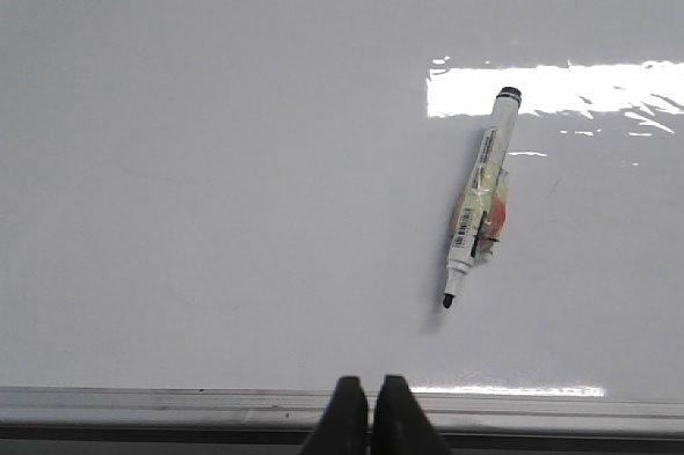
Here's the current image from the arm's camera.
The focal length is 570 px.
Measured left/right from the fingertips, the white marker @ (x=478, y=222) sits 6.2 cm to the right.
The along-axis distance from the fingertips to the white marker @ (x=478, y=222) works out to 20.5 cm.
